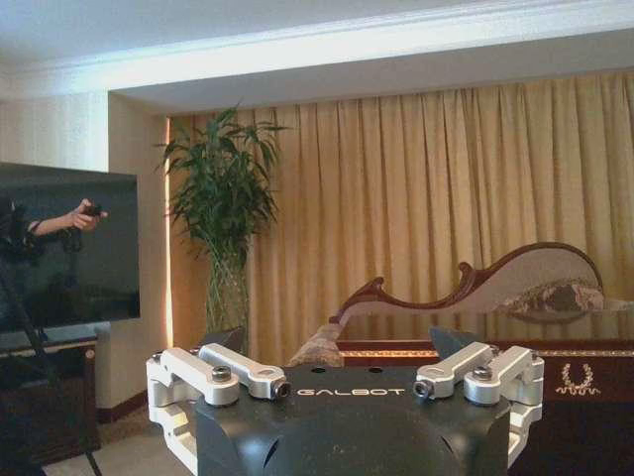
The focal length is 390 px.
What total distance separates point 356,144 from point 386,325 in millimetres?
2282

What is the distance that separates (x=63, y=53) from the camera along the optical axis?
2.624 meters

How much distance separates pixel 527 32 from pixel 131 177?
261.2cm

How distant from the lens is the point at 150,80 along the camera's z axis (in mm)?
2653

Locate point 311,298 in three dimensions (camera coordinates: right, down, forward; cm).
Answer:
(-6.0, 46.1, 322.9)

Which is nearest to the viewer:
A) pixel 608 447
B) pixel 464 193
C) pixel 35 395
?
pixel 608 447

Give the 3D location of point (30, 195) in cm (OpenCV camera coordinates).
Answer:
(-162.7, -26.7, 218.0)

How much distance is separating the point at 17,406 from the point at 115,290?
0.761 meters

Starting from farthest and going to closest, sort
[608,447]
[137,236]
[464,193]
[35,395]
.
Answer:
[464,193] → [137,236] → [35,395] → [608,447]

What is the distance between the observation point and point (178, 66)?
262.0 centimetres

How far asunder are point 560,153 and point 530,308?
1481 mm

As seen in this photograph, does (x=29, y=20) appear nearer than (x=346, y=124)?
Yes

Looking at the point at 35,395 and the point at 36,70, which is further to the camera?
the point at 36,70

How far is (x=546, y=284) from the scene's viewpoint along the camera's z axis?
2.217m

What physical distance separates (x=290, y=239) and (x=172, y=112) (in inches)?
56.89

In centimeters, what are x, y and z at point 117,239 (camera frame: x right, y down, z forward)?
(-129.1, -2.3, 248.8)

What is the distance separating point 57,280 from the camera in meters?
2.238

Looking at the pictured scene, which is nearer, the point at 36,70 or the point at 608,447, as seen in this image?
the point at 608,447

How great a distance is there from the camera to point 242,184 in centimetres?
250.0

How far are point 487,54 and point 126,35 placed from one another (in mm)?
2284

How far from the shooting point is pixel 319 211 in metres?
3.243

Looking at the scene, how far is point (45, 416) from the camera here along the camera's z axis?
2.110 meters

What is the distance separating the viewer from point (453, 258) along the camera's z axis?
3.043 metres
